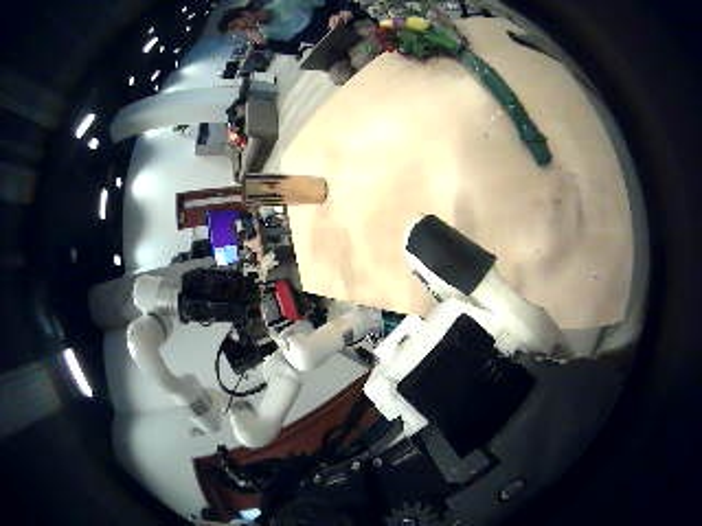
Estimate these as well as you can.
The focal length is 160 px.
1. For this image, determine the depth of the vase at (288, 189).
472 millimeters.
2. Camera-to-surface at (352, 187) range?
490 millimeters.
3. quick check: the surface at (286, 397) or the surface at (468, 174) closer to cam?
The surface at (468, 174).
